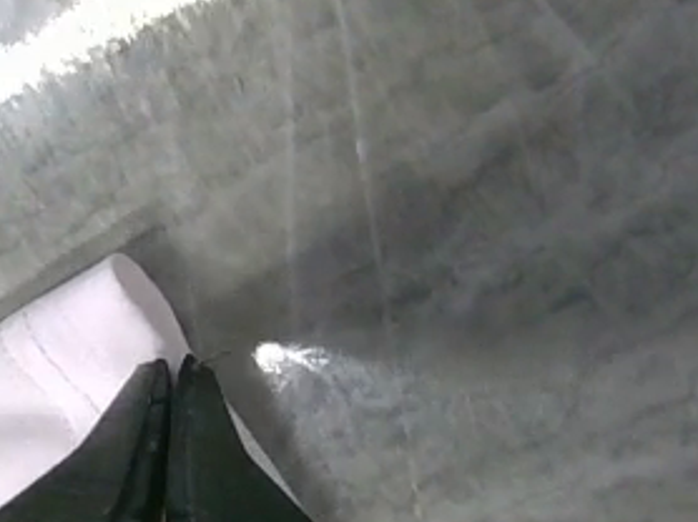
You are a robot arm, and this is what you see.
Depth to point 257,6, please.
around 138 millimetres
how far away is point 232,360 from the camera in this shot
around 161 millimetres
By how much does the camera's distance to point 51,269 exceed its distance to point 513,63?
around 22 millimetres
